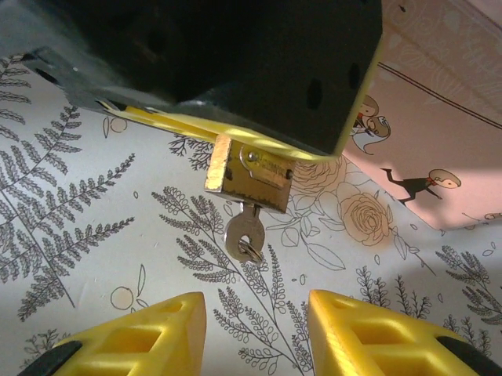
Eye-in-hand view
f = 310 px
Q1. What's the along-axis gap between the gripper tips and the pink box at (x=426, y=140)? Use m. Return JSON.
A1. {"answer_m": 0.052}

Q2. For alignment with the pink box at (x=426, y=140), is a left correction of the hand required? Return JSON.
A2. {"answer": false}

